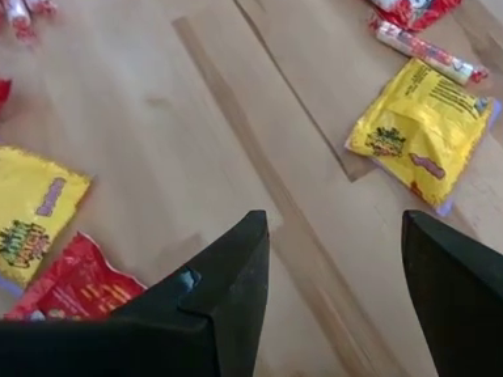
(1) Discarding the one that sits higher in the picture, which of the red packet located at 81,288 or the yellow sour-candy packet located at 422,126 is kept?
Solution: the red packet
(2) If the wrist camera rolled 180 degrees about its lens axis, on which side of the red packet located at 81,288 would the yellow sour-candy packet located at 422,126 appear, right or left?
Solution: left
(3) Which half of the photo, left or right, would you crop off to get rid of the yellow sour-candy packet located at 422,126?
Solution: right
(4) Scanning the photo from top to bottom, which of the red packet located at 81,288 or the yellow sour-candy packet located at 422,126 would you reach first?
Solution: the yellow sour-candy packet
